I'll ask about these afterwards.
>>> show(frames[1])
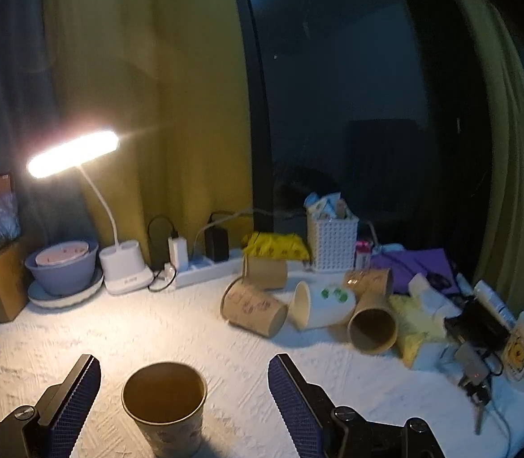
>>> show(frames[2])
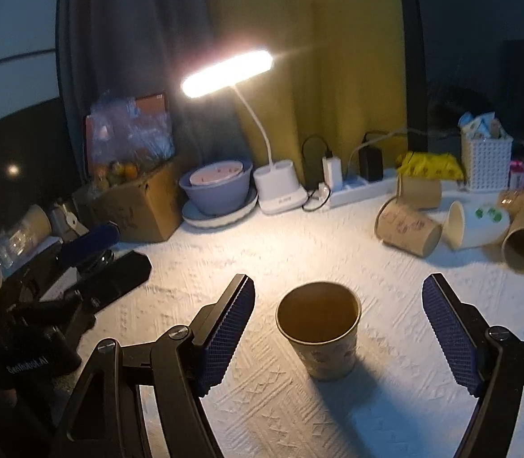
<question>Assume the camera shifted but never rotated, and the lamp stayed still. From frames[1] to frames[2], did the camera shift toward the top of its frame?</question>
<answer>No.</answer>
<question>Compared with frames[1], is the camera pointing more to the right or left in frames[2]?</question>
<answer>Left.</answer>
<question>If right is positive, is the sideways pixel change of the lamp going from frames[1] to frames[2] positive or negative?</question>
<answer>Positive.</answer>
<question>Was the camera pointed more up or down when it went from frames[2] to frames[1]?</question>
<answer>Up.</answer>
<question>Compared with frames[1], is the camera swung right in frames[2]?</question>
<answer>No.</answer>
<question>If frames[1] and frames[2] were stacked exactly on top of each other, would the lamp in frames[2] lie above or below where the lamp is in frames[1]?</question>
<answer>Above.</answer>
